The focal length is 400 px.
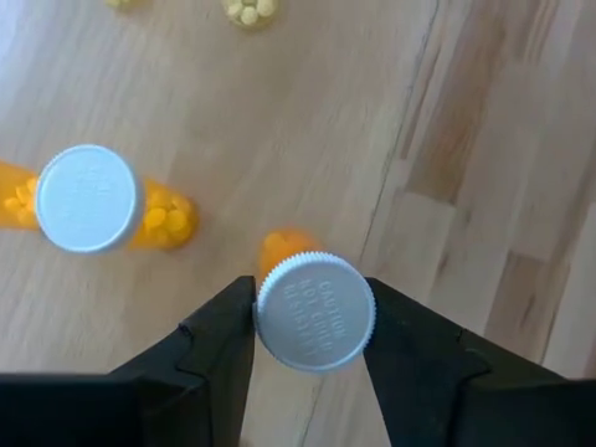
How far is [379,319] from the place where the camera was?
89 millimetres

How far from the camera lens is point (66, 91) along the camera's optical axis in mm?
162

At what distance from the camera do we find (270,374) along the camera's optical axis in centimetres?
15.2

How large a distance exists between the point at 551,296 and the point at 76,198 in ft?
1.028

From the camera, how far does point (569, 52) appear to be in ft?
0.991

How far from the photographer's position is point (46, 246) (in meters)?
0.159

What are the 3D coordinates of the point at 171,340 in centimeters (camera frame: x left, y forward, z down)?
(2.2, 6.8, 2.0)

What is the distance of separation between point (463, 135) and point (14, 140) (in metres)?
0.280

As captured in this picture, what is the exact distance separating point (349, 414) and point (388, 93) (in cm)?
23.6

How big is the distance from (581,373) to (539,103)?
0.195 m

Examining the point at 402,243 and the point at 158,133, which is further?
the point at 402,243

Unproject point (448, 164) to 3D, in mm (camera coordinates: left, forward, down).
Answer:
(-110, 301, -43)

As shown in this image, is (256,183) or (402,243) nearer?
(256,183)

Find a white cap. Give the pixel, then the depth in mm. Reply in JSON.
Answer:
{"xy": [314, 309], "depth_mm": 89}

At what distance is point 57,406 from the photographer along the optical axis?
0.108 ft

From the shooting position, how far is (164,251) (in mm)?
157

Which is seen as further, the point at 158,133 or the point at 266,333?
the point at 158,133

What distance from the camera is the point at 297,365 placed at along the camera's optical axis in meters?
0.090
